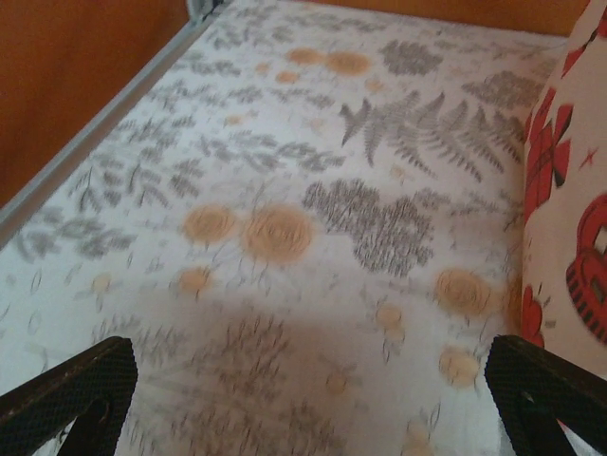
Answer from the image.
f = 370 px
Q1. Which way is the paper bag at x=565, y=214, left or right of the gripper jaws?
A1. Right.

Q2. Up or down, and how much, to bring the fingers in line with the paper bag at x=565, y=214 in the wrist camera picture in centimetres?
A2. Up 1.0 centimeters.

